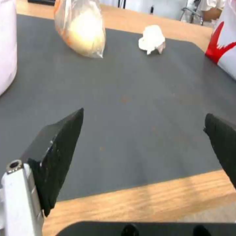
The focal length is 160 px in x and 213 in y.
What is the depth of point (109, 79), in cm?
29.0
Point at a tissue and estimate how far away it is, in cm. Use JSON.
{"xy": [152, 39], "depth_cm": 38.3}
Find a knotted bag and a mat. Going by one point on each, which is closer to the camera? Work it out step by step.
Knotted bag: pixel (81, 28), depth: about 28.8 cm
Mat: pixel (132, 108), depth: about 25.1 cm
Depths: 25.1 < 28.8
Answer: mat
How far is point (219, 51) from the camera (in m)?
0.440
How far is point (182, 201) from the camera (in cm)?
16.7
